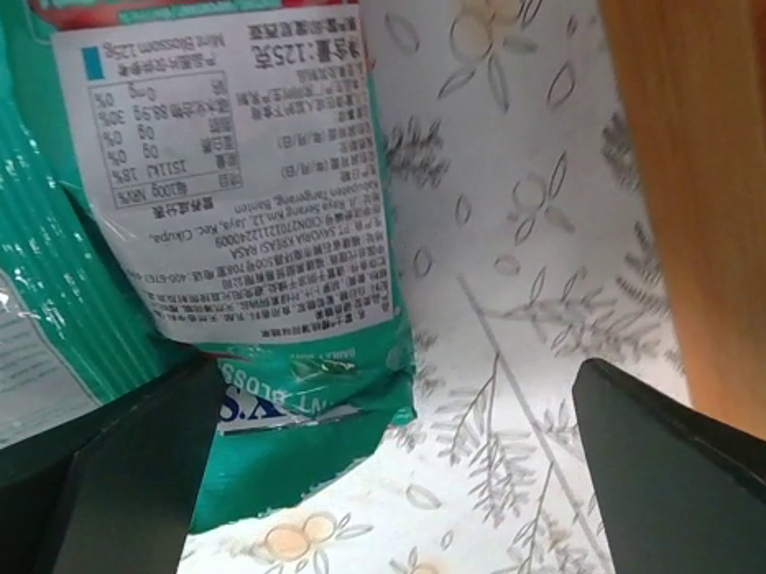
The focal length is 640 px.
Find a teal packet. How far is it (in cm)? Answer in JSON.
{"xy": [186, 38], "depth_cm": 9.7}
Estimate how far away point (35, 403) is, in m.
0.128
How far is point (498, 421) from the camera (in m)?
0.170
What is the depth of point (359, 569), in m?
0.182
